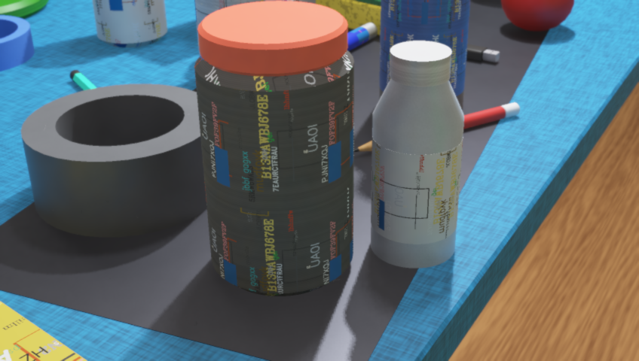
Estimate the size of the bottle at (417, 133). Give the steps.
Actual size ≈ 11.9 cm
Opposite edges: (415, 268), (419, 41)
Apparent size = sqrt((419 - 415)^2 + (268 - 41)^2) = 227 px
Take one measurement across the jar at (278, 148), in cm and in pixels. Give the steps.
Actual size ≈ 7.3 cm
Opposite edges: (202, 148), (353, 148)
Apparent size = 353 - 202 = 151 px
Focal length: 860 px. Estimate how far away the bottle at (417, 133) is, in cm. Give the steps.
Depth = focal length * actual size / apparent size = 860 * 11.9 / 227 = 45.1 cm
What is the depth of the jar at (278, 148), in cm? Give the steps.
Depth = focal length * actual size / apparent size = 860 * 7.3 / 151 = 41.6 cm
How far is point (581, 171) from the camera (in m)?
2.032
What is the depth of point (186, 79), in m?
0.705
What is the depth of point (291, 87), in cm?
37.6
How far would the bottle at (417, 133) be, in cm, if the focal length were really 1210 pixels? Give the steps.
Depth = focal length * actual size / apparent size = 1210 * 11.9 / 227 = 63.4 cm
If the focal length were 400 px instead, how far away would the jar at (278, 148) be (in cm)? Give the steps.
Depth = focal length * actual size / apparent size = 400 * 7.3 / 151 = 19.3 cm
